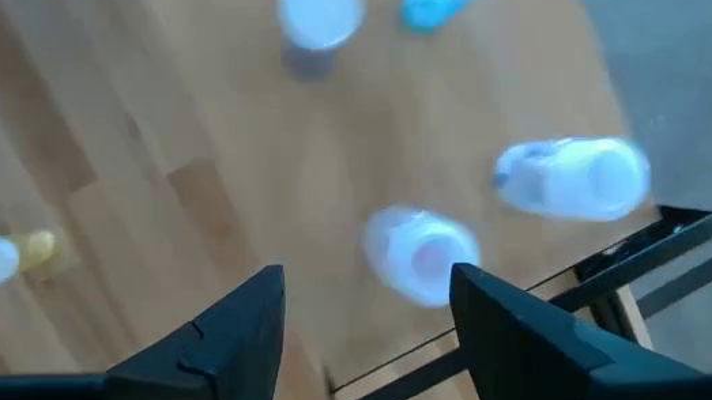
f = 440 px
If a laser pointer held at the yellowish bottle located at column 4, row 255 put its dot on the white cap located at column 321, row 3, in which direction across the image was it shining, right or left?
(A) left
(B) right

(B)

Counting the white cap located at column 321, row 3 and the yellowish bottle located at column 4, row 255, how many lie further left in the image than the yellowish bottle located at column 4, row 255: none or one?
(A) one
(B) none

(B)

Suppose the yellowish bottle located at column 4, row 255 and the white cap located at column 321, row 3 were shifted, keeping their distances from the camera, so it looked straight through both. Which would be at the back, the white cap located at column 321, row 3 or the yellowish bottle located at column 4, row 255?
(A) the yellowish bottle
(B) the white cap

(A)

